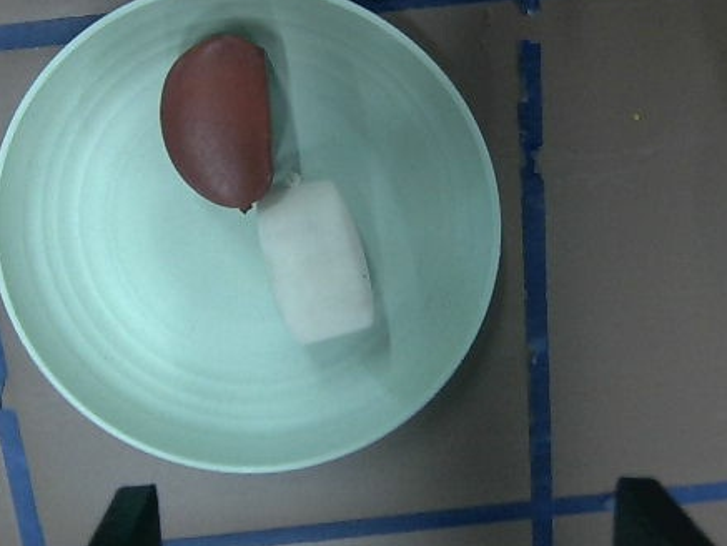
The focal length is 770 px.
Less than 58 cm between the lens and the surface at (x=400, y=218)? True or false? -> true
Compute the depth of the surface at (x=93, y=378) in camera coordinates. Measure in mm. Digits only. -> 320
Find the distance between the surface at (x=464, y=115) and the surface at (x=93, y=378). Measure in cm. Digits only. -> 18.5
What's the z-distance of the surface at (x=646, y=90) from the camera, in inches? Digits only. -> 12.6
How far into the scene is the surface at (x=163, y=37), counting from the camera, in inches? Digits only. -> 11.2
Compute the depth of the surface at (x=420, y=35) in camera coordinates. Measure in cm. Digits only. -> 30.6
